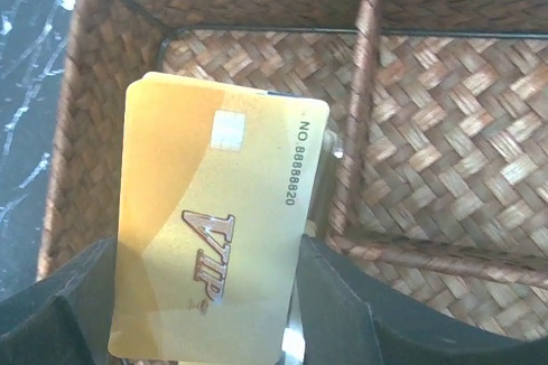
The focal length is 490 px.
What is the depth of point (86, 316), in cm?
10.9
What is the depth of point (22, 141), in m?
0.288
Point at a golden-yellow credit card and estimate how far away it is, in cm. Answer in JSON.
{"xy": [222, 146], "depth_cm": 13.5}
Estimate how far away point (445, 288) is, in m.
0.211
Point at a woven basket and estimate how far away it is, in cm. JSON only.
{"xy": [502, 84], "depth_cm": 20.6}
